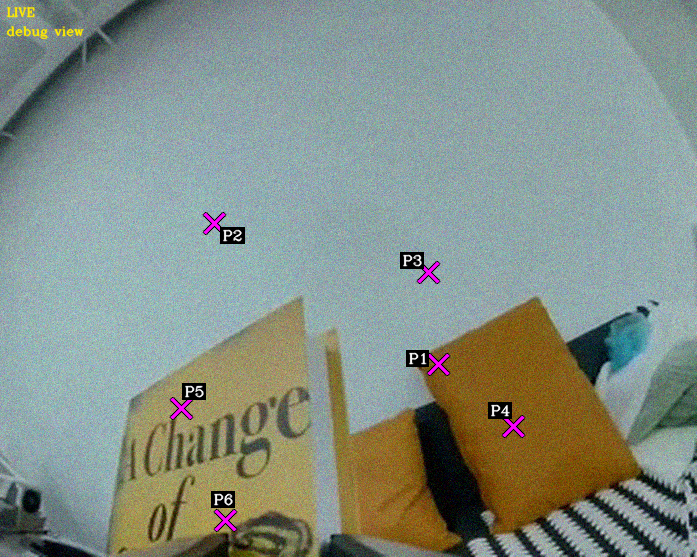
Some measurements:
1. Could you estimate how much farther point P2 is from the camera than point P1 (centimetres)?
18.4 cm.
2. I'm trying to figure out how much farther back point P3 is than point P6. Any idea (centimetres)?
88.5 cm.
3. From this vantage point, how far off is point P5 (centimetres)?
12.9 cm.
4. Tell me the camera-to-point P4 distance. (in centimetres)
65.6 cm.
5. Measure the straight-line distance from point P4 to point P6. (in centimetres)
76.0 cm.
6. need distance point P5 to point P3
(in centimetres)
90.8 cm.
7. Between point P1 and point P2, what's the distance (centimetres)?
83.8 cm.
